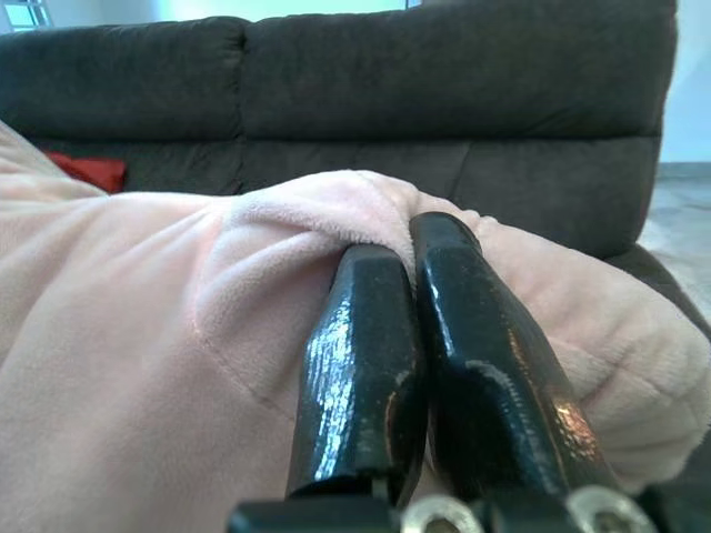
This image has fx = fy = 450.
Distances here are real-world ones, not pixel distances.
The point at [119, 485] lies at a distance from the point at [683, 436] of about 110 mm.
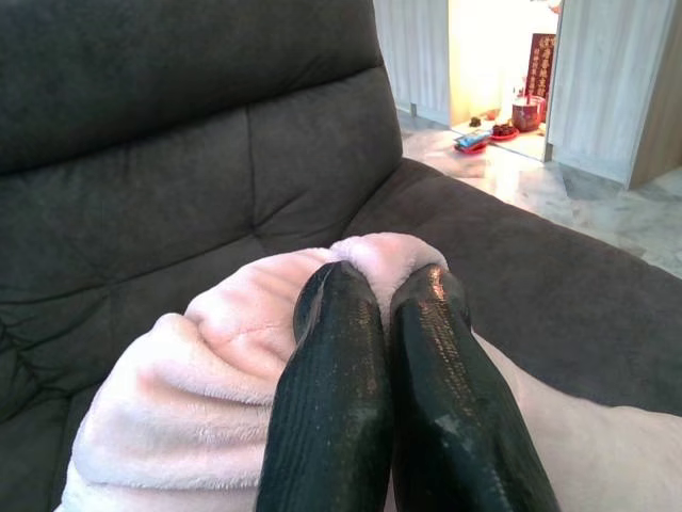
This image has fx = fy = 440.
The point at [164, 414] lies at a distance from the point at [34, 398] of about 712 mm.
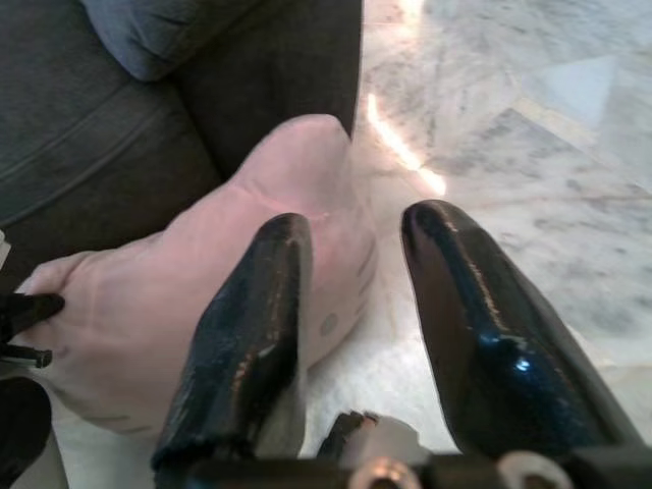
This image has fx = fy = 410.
The point at [295, 55] lies at a distance from the point at [456, 108] of about 578 mm.
